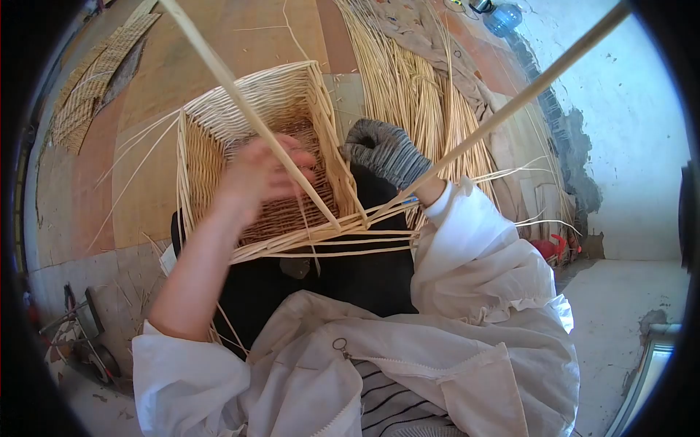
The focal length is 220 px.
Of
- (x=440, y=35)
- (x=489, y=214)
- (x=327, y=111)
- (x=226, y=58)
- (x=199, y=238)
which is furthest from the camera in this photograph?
(x=440, y=35)

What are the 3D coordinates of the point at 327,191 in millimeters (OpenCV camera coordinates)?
(-56, -48, 439)

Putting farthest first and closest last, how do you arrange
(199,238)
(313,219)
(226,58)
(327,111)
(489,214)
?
1. (226,58)
2. (313,219)
3. (327,111)
4. (489,214)
5. (199,238)

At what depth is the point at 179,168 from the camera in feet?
0.831

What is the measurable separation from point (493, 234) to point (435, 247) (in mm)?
84

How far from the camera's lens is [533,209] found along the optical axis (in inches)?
44.72

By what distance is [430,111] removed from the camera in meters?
0.900

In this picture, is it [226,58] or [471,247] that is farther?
[226,58]

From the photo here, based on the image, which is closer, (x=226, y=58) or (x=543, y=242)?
(x=226, y=58)

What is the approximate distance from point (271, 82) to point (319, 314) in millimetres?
419

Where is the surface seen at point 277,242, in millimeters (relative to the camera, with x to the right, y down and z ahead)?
(-95, 32, 259)

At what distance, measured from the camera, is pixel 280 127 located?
1.493 feet

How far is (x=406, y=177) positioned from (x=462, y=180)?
82 millimetres

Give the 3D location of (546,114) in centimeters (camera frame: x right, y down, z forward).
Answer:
(176.8, -94.4, 132.7)

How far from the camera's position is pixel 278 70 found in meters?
0.288

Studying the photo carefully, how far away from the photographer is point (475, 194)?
25.2 centimetres

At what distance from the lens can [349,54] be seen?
922 millimetres

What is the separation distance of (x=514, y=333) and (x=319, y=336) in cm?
26.0

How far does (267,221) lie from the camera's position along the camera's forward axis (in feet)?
1.412

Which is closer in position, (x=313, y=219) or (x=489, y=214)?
(x=489, y=214)

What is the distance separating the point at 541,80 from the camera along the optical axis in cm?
123.8

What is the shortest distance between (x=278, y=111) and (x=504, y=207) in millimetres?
1111

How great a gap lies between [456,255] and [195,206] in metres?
0.379
